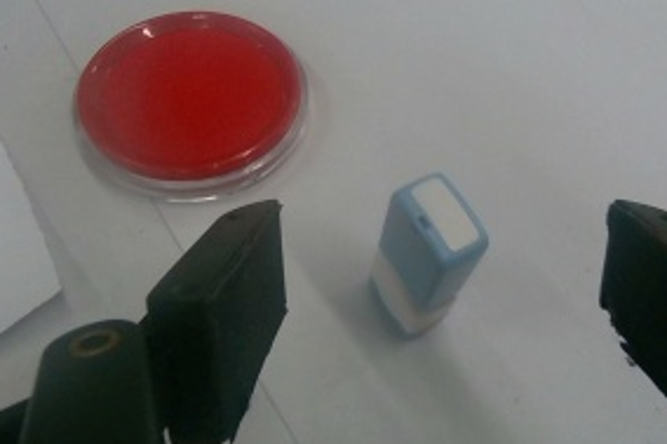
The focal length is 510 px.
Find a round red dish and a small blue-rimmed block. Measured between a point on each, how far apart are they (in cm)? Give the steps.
Round red dish: pixel (189, 85), depth ≈ 18.4 cm
Small blue-rimmed block: pixel (435, 238), depth ≈ 11.3 cm
Difference in the image plane ≈ 9.8 cm
Depth difference = 18.4 - 11.3 = 7.1 cm
Total distance = √(difference in the image plane² + depth difference²) = √(9.8² + 7.1²) = 12.1 cm
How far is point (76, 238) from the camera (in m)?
0.165
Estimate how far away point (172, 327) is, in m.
0.067
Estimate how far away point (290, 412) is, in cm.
14.8
